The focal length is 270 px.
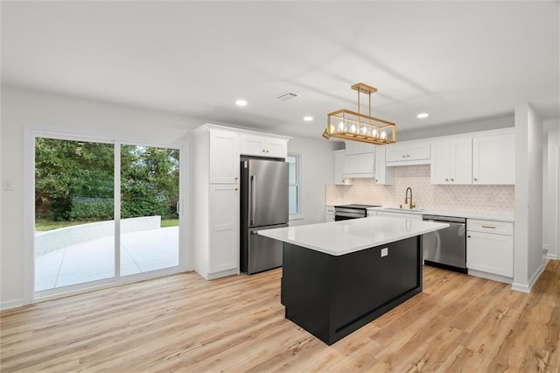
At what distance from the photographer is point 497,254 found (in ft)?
12.8

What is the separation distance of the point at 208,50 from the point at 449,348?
3.23 m

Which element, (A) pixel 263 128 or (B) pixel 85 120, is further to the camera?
(A) pixel 263 128

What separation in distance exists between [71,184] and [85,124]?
792 mm

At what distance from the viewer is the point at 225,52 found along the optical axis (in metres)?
2.27

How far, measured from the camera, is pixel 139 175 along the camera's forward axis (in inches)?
159

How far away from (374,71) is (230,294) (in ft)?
9.99

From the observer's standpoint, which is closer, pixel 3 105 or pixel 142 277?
pixel 3 105

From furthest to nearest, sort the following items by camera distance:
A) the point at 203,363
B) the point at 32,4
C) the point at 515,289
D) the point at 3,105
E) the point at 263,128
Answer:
the point at 263,128 → the point at 515,289 → the point at 3,105 → the point at 203,363 → the point at 32,4

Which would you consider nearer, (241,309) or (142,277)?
(241,309)

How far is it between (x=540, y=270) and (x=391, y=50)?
14.7 ft

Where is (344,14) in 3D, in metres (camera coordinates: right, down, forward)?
(0.41, -1.10, 1.74)

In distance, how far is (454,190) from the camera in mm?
4852

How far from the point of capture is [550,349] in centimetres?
231

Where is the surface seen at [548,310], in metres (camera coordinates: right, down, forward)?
(2.97, 1.37, 3.02)

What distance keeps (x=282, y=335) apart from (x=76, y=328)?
2.02m

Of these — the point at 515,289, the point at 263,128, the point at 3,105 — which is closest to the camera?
the point at 3,105

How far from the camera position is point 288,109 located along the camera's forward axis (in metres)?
3.87

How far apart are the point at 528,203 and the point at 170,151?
16.8ft

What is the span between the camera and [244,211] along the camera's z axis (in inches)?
171

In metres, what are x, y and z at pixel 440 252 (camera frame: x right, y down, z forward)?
(2.63, 1.08, 4.47)

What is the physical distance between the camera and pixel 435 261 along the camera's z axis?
14.9 ft

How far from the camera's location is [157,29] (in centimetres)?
194
